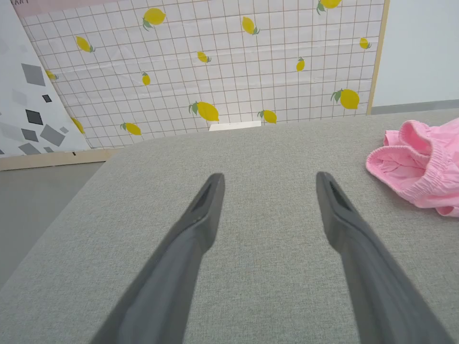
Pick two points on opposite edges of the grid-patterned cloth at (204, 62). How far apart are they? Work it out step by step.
True span: about 123.5 cm
Endpoints: (54, 82), (378, 39)
Apparent span = sqrt((378 - 54)^2 + (82 - 39)^2) = 327 px
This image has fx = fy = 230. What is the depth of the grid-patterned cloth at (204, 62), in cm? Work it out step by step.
Depth = focal length * true span / apparent span = 230 * 123.5 / 327 = 86.9 cm
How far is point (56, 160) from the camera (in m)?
1.087
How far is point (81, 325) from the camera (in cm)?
20.0
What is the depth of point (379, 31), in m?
0.815
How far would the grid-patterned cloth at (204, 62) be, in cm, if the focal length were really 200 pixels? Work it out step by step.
Depth = focal length * true span / apparent span = 200 * 123.5 / 327 = 75.5 cm
